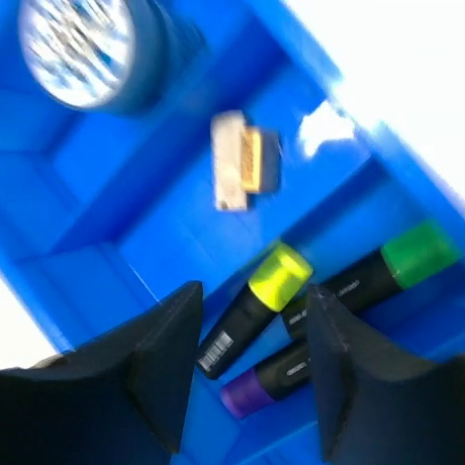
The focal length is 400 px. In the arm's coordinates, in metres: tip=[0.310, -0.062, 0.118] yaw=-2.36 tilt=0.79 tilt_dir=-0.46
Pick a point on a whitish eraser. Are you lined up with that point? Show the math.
Whitish eraser: at (238, 162)
Spot straight below the gripper: (309, 252)
Error right in the image ≈ -0.038 m
Error up in the image ≈ 0.054 m
Image right, in the arm's axes = (cos(yaw), sin(yaw)) = (cos(-2.36), sin(-2.36)) = (-0.710, -0.704)
Image up, in the arm's axes = (-sin(yaw), cos(yaw)) = (0.704, -0.710)
Move = error right · image right + error up · image up = -0.038 · (-0.710, -0.704) + 0.054 · (0.704, -0.710) = (0.065, -0.012) m
Goal = tip + move = (0.310, -0.062) + (0.065, -0.012) = (0.375, -0.074) m
Length of the move = √(0.065² + (-0.012)²) = 0.066 m
Lined up (within 0.02 m)? 0.066 ≥ 0.02, so no
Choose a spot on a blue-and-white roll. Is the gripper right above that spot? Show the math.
Blue-and-white roll: at (78, 49)
Spot straight below the gripper: (309, 252)
Error right in the image ≈ -0.095 m
Error up in the image ≈ 0.103 m
Image right, in the arm's axes = (cos(yaw), sin(yaw)) = (cos(-2.36), sin(-2.36)) = (-0.710, -0.704)
Image up, in the arm's axes = (-sin(yaw), cos(yaw)) = (0.704, -0.710)
Move = error right · image right + error up · image up = -0.095 · (-0.710, -0.704) + 0.103 · (0.704, -0.710) = (0.140, -0.006) m
Goal = tip + move = (0.310, -0.062) + (0.140, -0.006) = (0.450, -0.068) m
Length of the move = √(0.140² + (-0.006)²) = 0.140 m
Lined up (within 0.02 m)? 0.140 ≥ 0.02, so no
